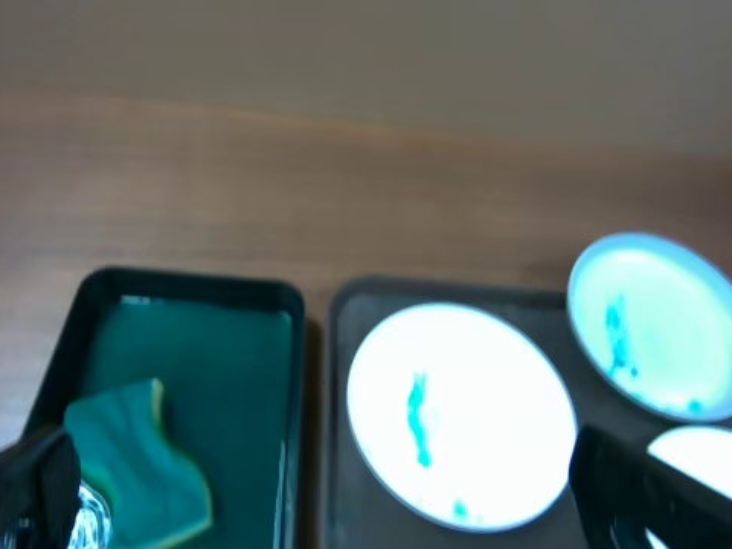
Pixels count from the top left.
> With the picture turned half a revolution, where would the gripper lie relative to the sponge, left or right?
left
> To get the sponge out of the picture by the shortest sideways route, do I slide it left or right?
left
